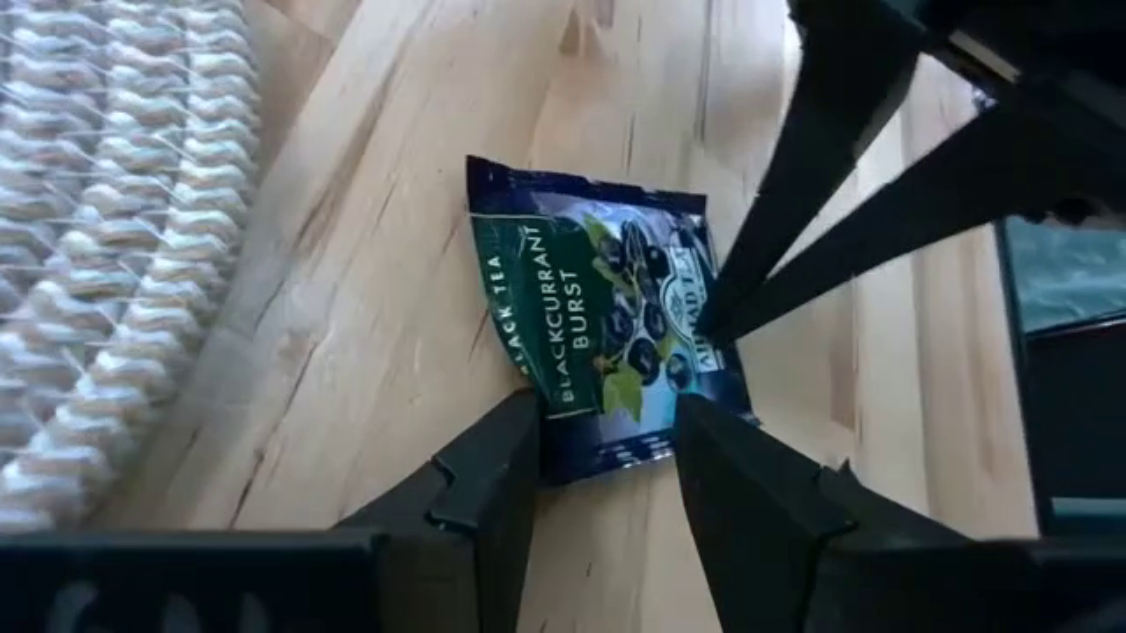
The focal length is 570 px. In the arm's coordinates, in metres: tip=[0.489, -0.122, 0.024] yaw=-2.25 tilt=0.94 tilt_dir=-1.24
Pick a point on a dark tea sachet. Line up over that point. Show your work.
Dark tea sachet: at (595, 255)
Spot straight below the gripper: (600, 425)
Offset right in the picture ~ -0.004 m
Offset up in the picture ~ 0.035 m
Picture right, in the arm's axes = (cos(yaw), sin(yaw)) = (cos(-2.25), sin(-2.25)) = (-0.628, -0.778)
Picture up, in the arm's axes = (-sin(yaw), cos(yaw)) = (0.778, -0.628)
Move = offset right * picture right + offset up * picture up = -0.004 * (-0.628, -0.778) + 0.035 * (0.778, -0.628) = (0.030, -0.019) m
Goal = tip + move = (0.489, -0.122) + (0.030, -0.019) = (0.519, -0.141) m
Length of the move = sqrt(0.030**2 + (-0.019)**2) = 0.036 m
Lined up to begin with (within 0.02 m)? 0.036 >= 0.02, so no
